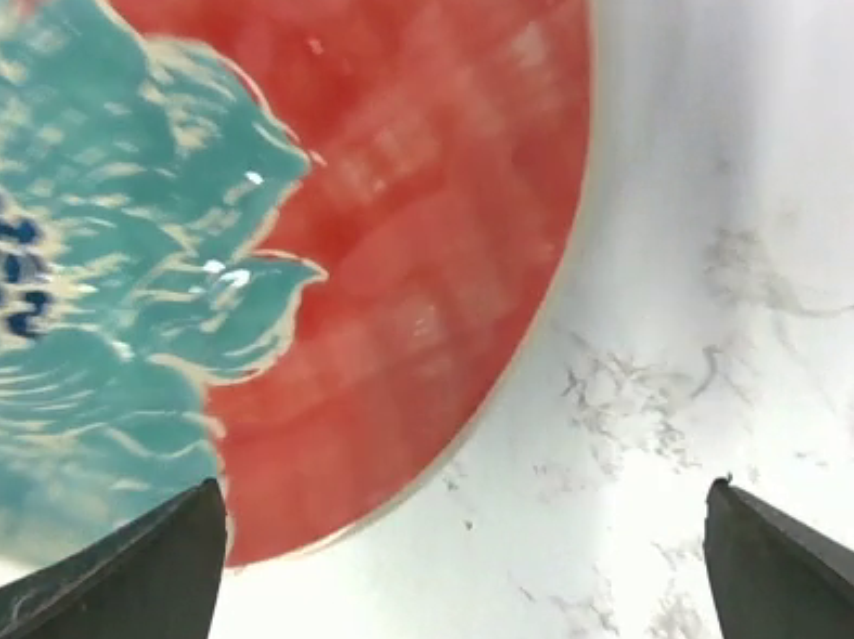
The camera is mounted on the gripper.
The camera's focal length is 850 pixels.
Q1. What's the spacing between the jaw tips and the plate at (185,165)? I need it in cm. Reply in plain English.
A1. Looks like 10.3 centimetres.

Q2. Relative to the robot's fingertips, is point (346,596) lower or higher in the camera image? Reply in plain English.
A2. In the camera image, point (346,596) appears lower than the robot's fingertips.

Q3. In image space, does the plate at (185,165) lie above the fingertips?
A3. Yes.

